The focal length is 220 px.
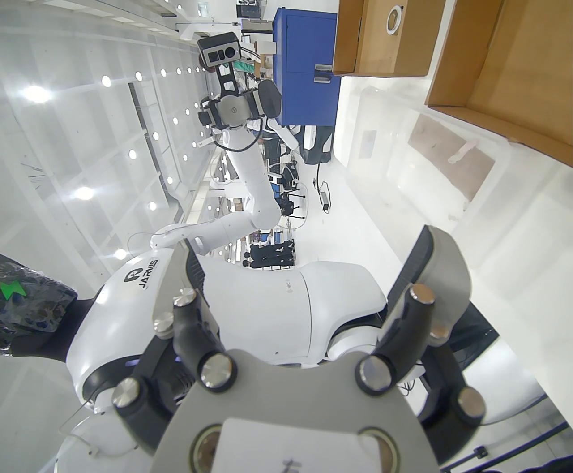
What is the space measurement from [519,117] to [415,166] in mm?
179

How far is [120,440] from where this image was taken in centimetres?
22.8

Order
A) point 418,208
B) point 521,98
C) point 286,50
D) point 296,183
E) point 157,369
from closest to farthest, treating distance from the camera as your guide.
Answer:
point 157,369
point 521,98
point 418,208
point 286,50
point 296,183

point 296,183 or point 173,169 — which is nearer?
point 296,183

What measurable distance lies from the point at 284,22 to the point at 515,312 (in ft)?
4.942

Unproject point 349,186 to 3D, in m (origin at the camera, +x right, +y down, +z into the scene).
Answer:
(0.125, -0.094, 0.496)

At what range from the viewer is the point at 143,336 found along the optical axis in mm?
315

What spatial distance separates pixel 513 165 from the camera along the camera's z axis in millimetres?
247

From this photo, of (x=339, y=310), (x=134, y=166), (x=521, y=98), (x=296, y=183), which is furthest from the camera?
(x=134, y=166)

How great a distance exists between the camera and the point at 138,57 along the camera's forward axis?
4.673 m

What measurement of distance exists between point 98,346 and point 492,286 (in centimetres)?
58.7

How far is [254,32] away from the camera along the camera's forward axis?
4180 mm

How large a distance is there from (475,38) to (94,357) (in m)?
0.685

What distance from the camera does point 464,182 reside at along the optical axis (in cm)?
31.3

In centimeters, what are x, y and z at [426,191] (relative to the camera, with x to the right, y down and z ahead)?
(23.3, -6.2, 38.3)

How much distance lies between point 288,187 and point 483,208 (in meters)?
3.070

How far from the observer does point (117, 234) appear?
420.6 centimetres

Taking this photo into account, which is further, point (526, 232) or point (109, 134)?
point (109, 134)

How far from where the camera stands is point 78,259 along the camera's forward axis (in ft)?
10.971

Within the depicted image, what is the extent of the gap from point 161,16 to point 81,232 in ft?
19.723

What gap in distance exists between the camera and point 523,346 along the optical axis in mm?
244

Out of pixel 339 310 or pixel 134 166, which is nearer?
pixel 339 310

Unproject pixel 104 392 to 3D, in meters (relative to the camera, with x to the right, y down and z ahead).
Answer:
(-0.292, 0.250, 0.285)
